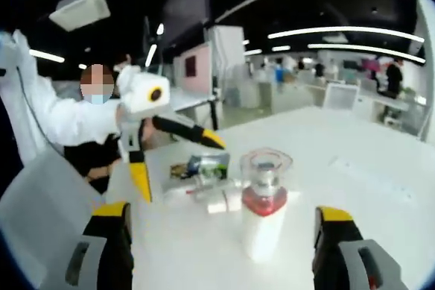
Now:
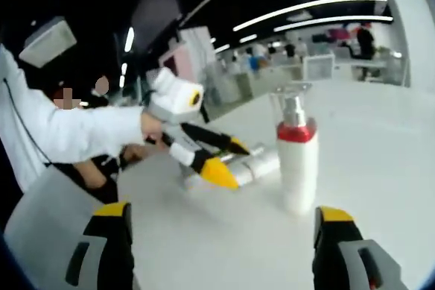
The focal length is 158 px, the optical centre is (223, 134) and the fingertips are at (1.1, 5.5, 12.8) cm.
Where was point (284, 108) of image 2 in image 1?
[253, 173]
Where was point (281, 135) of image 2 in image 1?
[245, 200]
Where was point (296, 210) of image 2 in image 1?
[252, 258]
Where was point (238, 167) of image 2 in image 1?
[214, 194]
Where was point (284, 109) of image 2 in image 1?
[253, 174]
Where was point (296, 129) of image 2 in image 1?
[259, 200]
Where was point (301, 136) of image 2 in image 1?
[262, 210]
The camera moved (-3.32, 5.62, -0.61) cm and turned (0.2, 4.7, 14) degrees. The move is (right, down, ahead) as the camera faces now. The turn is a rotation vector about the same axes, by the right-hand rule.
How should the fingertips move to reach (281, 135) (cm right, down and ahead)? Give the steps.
In image 1: (245, 200)
Lens distortion: small
Corrected for the turn = (245, 200) rotated by (-0.2, -4.7, -14) degrees = (247, 194)
Shift in y = 194 − 135 = 59 px
Pixels from centre = 194 − 134 = 60 px
Depth = (focal length × move down − pixels from centre × move ahead) ÷ shift = (158 × 5.62 − 60 × (-0.61)) ÷ 59 = (887.96 − (-36.6)) ÷ 59 = 924.56 ÷ 59 = 15.7 cm
Right of the camera ≈ 6.0 cm
Down from the camera ≈ 0.1 cm
Offset = (right, down, depth) − fingertips = (6.0, 0.1, 15.7) − (1.1, 5.5, 12.8) = (4.9, -5.4, 2.9) cm
Between the fingers? no
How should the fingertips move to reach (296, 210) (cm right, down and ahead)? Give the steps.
In image 1: (252, 258)
Lens distortion: too large to triangulate
Depth by eye ≈ 18.2 cm
Right of the camera ≈ 9.8 cm
Down from the camera ≈ 10.4 cm
Offset = (right, down, depth) − fingertips = (9.8, 10.4, 18.2) − (1.1, 5.5, 12.8) = (8.7, 4.9, 5.4) cm
Between the fingers? no
